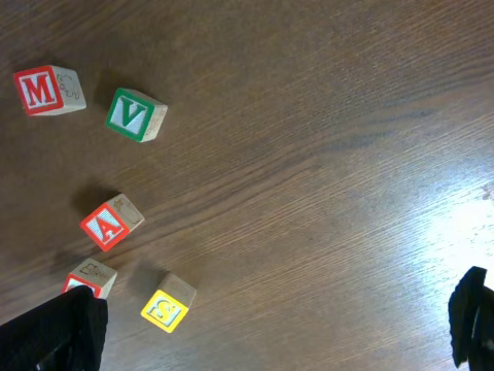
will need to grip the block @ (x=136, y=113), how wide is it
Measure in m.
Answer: 0.036 metres
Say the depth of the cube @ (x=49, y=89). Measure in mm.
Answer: 237 millimetres
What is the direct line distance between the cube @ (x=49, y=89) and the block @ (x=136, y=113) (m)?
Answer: 0.064 metres
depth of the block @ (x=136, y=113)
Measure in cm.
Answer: 23.9 centimetres
